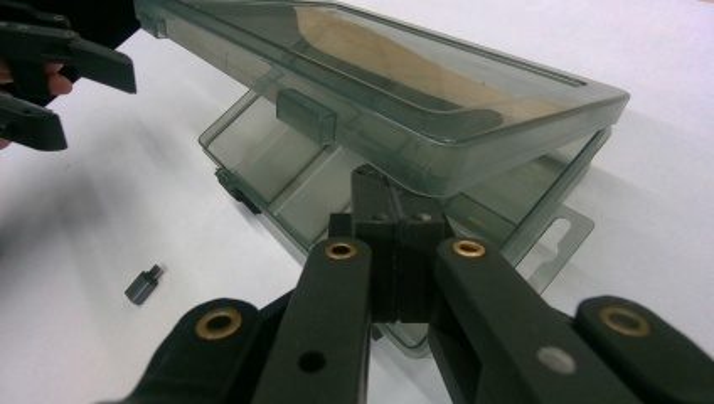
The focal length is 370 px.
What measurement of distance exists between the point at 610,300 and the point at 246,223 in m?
0.220

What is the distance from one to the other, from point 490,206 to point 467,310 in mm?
141

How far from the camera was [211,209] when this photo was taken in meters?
0.266

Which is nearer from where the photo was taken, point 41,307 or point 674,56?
point 674,56

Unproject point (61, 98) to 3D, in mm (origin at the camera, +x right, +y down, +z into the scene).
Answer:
(-373, -133, 460)

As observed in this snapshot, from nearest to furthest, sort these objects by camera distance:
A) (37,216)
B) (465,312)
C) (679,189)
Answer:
(465,312) → (679,189) → (37,216)

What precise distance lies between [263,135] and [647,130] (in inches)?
9.23

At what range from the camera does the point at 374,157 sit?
0.100 m

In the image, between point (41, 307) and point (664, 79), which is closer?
point (664, 79)

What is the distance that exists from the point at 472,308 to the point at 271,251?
18.4cm

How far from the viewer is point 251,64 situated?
5.65 inches

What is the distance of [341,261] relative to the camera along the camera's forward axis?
0.074m

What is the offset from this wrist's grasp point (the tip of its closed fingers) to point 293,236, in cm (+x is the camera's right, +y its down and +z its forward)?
(-4.0, 0.8, 6.9)

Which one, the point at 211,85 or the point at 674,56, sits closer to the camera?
the point at 674,56

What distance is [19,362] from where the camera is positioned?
0.258 m

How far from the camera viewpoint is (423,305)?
8.7 centimetres

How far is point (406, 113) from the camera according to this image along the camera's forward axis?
9.5 centimetres

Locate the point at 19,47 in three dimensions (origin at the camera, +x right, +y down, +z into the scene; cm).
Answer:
(-20.8, -9.6, 22.6)

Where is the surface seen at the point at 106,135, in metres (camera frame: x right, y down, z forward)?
(-0.257, -0.070, 0.374)

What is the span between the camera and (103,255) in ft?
0.930

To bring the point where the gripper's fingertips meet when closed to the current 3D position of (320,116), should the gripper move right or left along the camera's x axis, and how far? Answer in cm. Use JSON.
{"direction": "left", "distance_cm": 1.9}

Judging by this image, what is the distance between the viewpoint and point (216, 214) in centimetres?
26.2

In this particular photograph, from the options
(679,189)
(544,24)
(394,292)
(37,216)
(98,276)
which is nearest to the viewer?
(394,292)

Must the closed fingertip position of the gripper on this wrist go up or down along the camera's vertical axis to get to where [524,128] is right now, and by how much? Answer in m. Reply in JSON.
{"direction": "up", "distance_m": 0.029}

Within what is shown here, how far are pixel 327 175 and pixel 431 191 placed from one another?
0.112 metres

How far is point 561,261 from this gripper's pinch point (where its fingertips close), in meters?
0.076

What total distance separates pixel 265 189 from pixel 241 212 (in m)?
0.030
